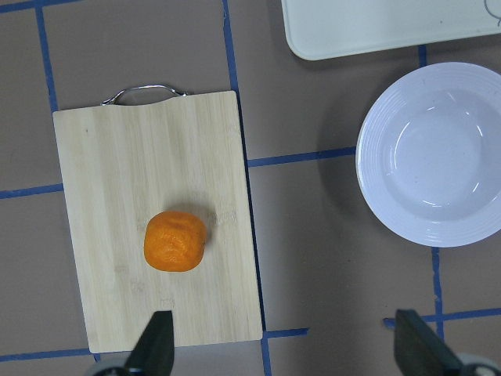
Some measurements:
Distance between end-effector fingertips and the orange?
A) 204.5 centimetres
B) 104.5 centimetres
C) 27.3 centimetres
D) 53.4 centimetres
C
